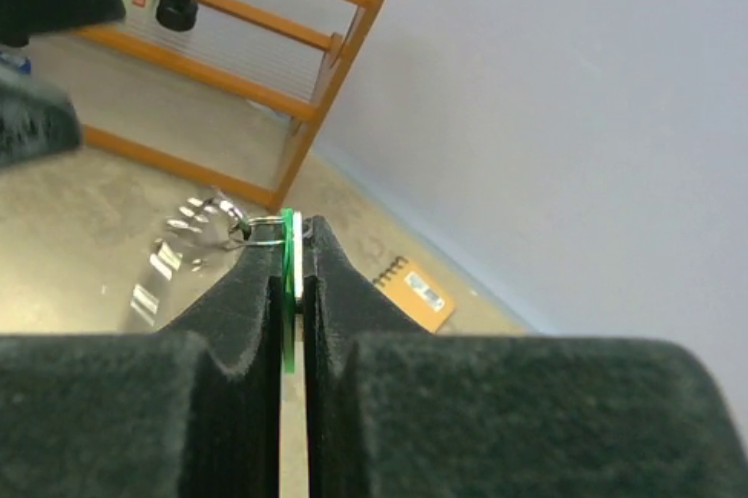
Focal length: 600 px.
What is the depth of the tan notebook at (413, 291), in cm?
64.7
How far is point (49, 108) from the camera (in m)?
0.12
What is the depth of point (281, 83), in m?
0.62
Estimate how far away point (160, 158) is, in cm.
66.6
